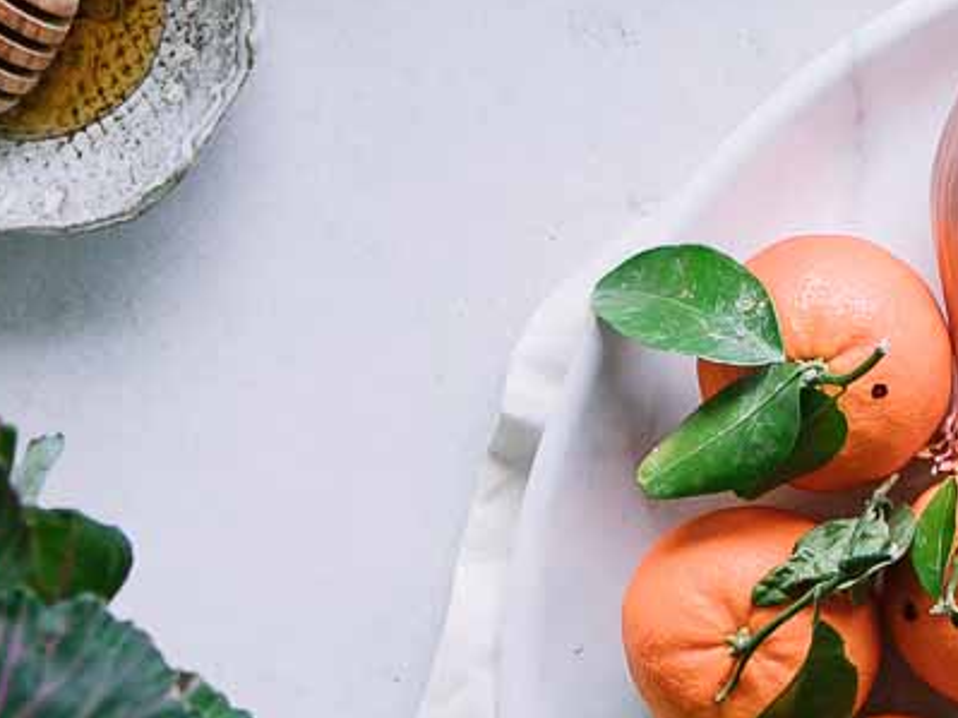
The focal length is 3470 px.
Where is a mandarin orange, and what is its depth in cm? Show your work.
Location: (846, 337)
Opposite edges: (810, 231), (906, 467)
Span in pixels = √((906 − 810)² + (467 − 231)²) = 255 px
Real span ≈ 5.1 cm
Depth = focal length × real span / span in pixels = 3470 × 5.1 / 255 = 69.4 cm
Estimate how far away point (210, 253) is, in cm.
79.1
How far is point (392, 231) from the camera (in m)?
0.790
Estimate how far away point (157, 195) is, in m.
0.764
